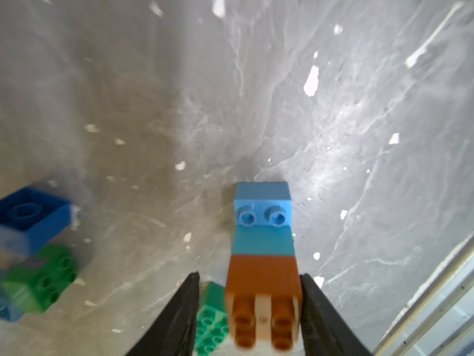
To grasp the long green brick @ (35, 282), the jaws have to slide left.
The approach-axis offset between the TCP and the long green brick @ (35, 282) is 3 centimetres.
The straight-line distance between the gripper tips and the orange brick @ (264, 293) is 2 centimetres.
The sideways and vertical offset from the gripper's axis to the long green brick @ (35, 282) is 15 centimetres to the left and 4 centimetres down.
